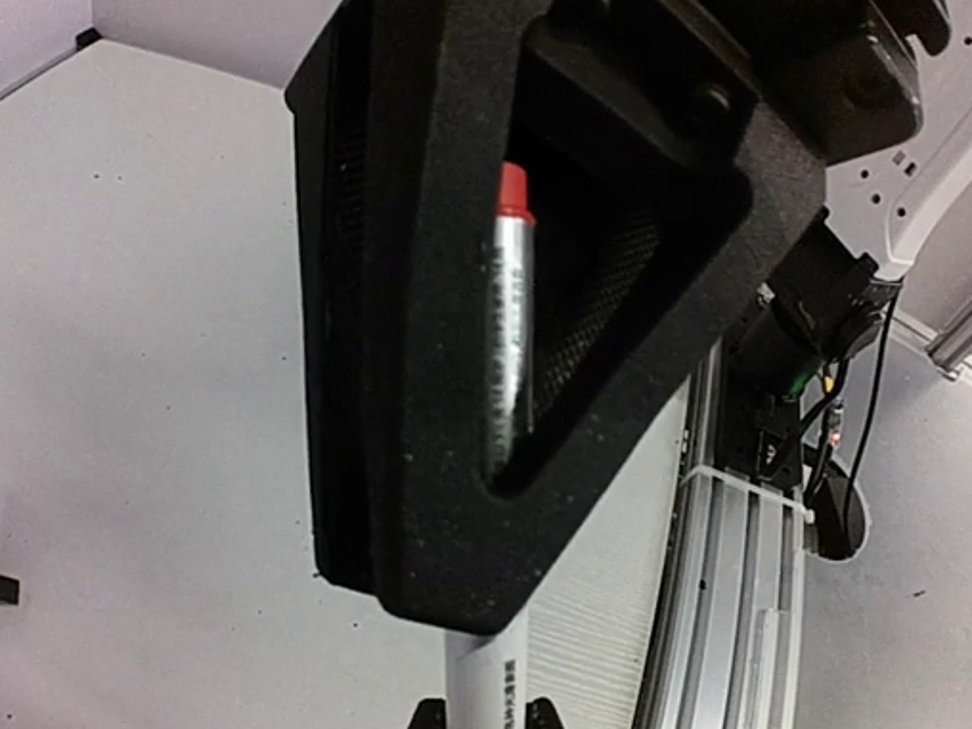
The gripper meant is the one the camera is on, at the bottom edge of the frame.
Q1. Say whether I should move up or down, in my camera's view, to point at the whiteboard at pixel (x=184, y=697).
A1. Down

Q2. Lateral offset, tool tip to the whiteboard at pixel (x=184, y=697)?
A2. 5.8 inches left

Q3. If the gripper moves 2.2 inches in the direction it points, is it still short of the whiteboard at pixel (x=184, y=697), or not? Yes or no?
A3. Yes

Q4. In the gripper's frame, where vertically is the red marker cap at pixel (x=515, y=209) compared with the gripper's line of pointing?
A4. 3.0 inches up

